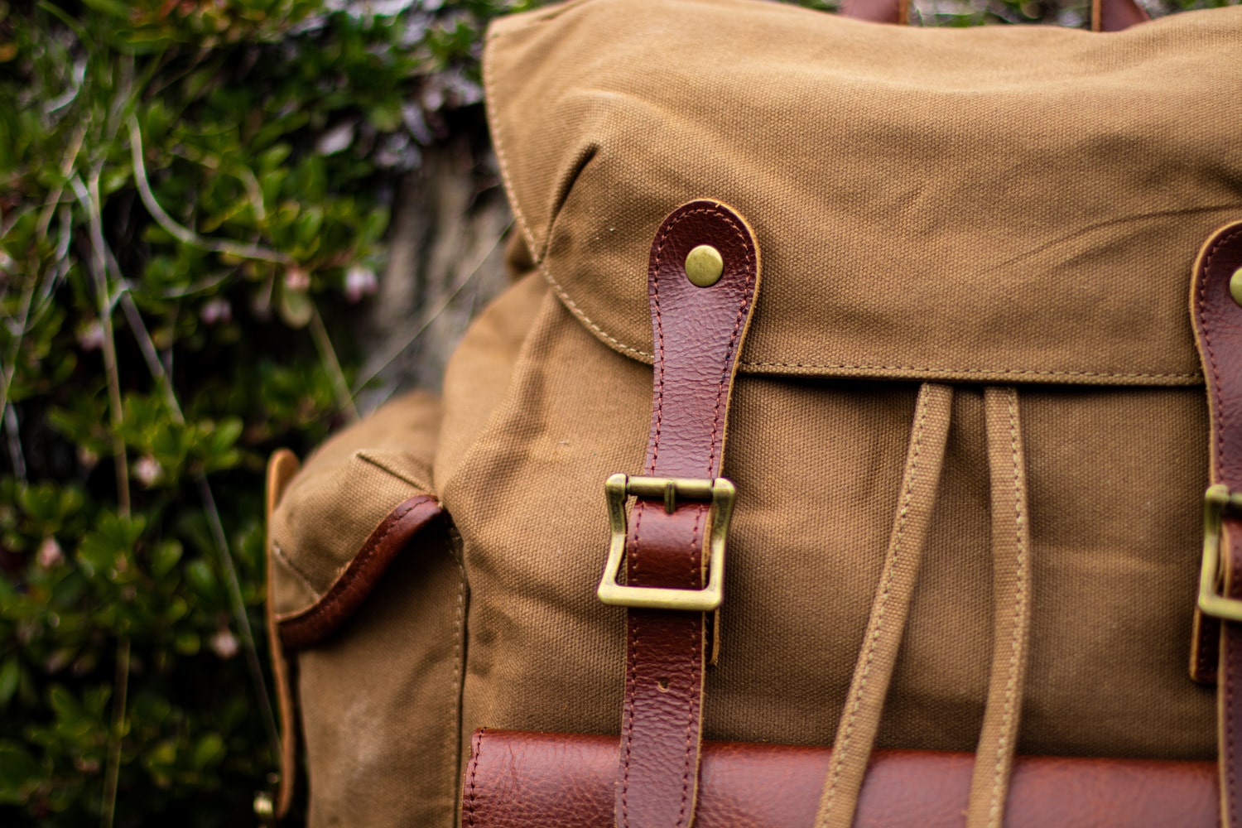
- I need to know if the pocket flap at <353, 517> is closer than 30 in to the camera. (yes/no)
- Yes.
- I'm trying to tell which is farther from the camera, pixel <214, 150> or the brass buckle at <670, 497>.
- Pixel <214, 150>.
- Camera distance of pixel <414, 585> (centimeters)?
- 39.7 cm.
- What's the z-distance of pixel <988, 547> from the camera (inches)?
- 14.3 in.
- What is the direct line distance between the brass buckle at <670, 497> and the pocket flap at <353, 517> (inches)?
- 4.4 in.
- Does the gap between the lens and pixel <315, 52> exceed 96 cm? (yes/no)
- No.
